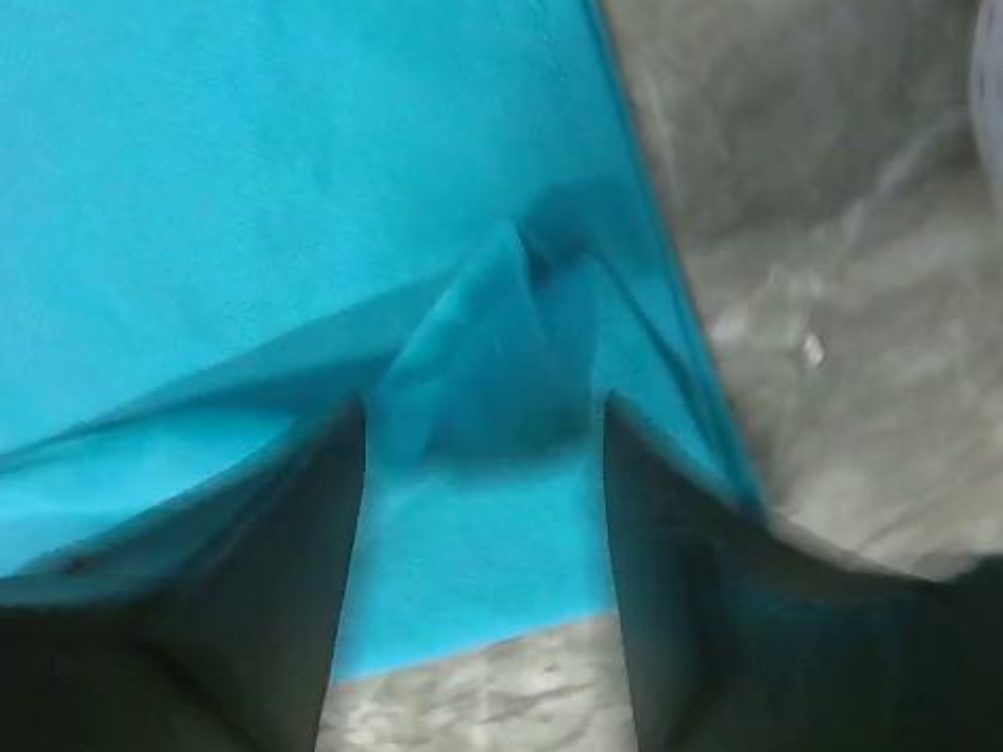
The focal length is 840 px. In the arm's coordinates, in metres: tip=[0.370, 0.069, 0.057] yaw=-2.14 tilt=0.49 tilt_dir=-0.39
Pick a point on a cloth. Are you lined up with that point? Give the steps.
Cloth: at (175, 86)
Going straight down, the gripper lands at: (507, 324)
Offset right in the image ≈ -0.071 m
Offset up in the image ≈ 0.052 m
Image right, in the arm's axes = (cos(yaw), sin(yaw)) = (cos(-2.14), sin(-2.14)) = (-0.539, -0.842)
Image up, in the arm's axes = (-sin(yaw), cos(yaw)) = (0.842, -0.539)
Move = offset right × image right + offset up × image up = -0.071 × (-0.539, -0.842) + 0.052 × (0.842, -0.539) = (0.082, 0.032) m
Goal = tip + move = (0.370, 0.069) + (0.082, 0.032) = (0.452, 0.101) m
Distance to move = √(0.082² + 0.032²) = 0.088 m
Lined up (within 0.02 m)? 0.088 ≥ 0.02, so no
